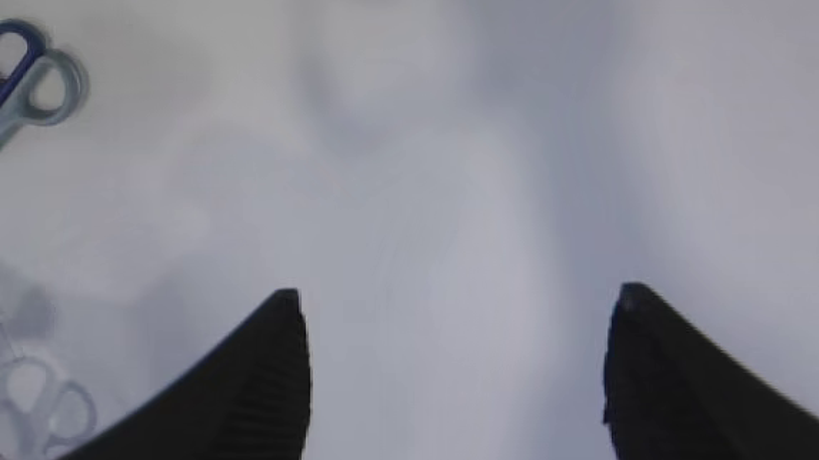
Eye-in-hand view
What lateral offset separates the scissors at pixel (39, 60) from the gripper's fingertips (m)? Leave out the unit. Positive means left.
+0.182

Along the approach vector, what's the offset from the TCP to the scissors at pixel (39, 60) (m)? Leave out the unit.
0.213

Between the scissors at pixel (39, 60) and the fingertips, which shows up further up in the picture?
the scissors at pixel (39, 60)

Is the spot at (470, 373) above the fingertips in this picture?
no

